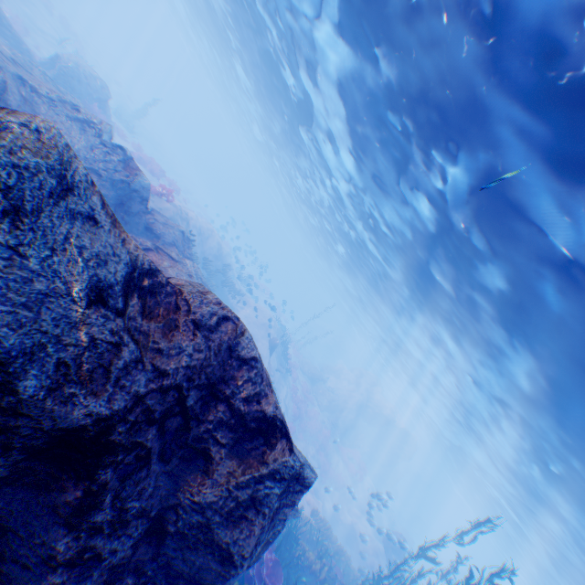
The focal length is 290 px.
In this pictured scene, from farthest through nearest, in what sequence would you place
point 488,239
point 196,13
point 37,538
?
point 196,13 → point 488,239 → point 37,538

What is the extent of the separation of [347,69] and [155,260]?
428 inches

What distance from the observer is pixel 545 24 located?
5.23 metres

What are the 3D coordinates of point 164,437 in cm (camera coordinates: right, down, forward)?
(-129, 146, 295)

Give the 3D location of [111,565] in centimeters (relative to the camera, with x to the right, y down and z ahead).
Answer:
(-161, 243, 260)

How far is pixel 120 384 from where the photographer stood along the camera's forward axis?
2.49 metres

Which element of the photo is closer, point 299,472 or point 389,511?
point 299,472

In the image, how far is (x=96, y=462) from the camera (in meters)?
2.37

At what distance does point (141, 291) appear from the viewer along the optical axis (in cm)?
302

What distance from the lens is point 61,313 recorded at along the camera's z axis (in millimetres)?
2125

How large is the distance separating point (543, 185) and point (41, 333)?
9.50 m

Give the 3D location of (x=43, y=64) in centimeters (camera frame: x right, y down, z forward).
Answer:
(-1500, -1373, 1761)

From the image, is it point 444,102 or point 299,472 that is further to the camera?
point 444,102

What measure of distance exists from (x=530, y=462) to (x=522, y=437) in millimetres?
2399

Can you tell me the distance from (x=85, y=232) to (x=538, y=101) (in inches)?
331

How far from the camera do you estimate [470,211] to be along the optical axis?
382 inches

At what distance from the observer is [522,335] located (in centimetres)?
1084

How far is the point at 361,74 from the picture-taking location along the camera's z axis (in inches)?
432

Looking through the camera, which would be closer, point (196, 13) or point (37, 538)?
point (37, 538)

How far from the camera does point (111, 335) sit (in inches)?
96.8

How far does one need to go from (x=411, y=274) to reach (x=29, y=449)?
17.7 metres

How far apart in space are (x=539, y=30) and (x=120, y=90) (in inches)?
1954

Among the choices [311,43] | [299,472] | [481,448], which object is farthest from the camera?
[481,448]
